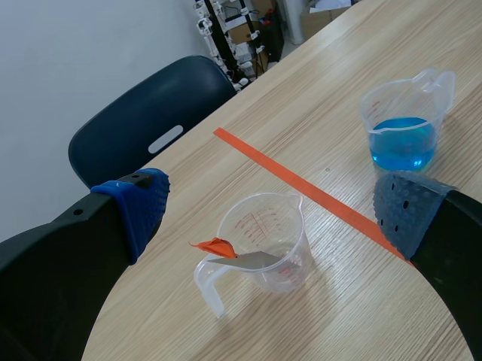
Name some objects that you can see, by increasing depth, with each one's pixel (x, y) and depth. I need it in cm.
- blue liquid: [409, 150], 33.7 cm
- orange tape strip: [364, 225], 35.1 cm
- clear plastic measuring cup: [272, 223], 35.9 cm
- clear plastic measuring cup: [402, 119], 39.6 cm
- dark blue chair: [143, 122], 73.0 cm
- cardboard box: [239, 30], 197.3 cm
- cardboard box: [312, 23], 207.8 cm

